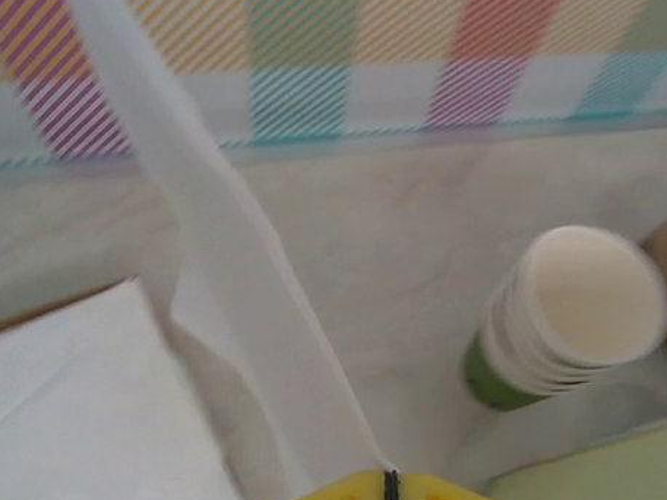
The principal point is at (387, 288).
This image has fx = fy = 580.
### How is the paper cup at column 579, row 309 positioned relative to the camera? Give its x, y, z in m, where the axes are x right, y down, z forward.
(0.116, 0.013, 0.346)

